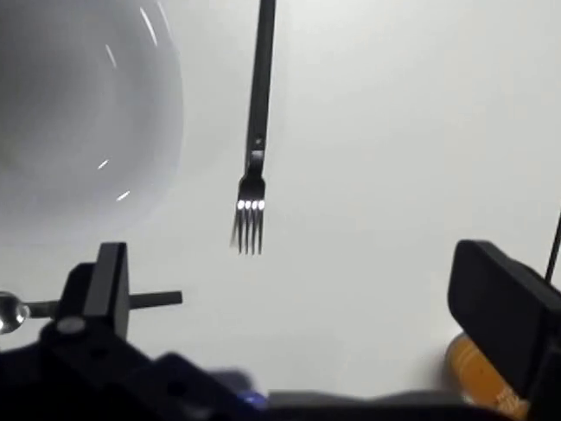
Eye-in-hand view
Euclidean point [79, 168]–point [245, 315] (millimetres) = 193
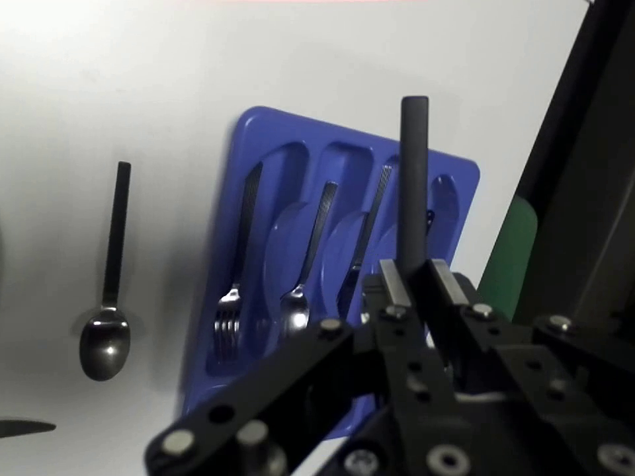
Euclidean the fork @ [414, 178]–point [348, 96] (millimetres) = 307
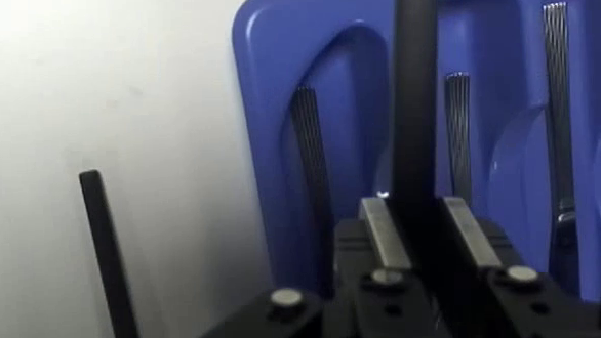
Euclidean the fork @ [414, 64]–point [169, 80] (millimetres) = 197
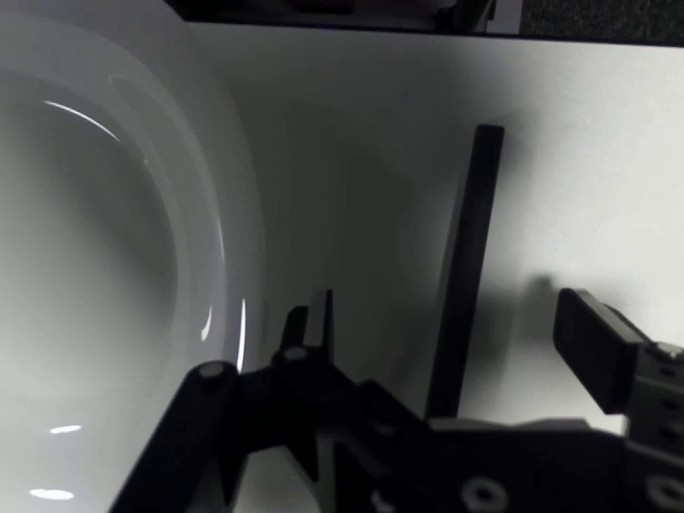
Euclidean the white plate @ [215, 214]–point [141, 130] (millimetres) = 43
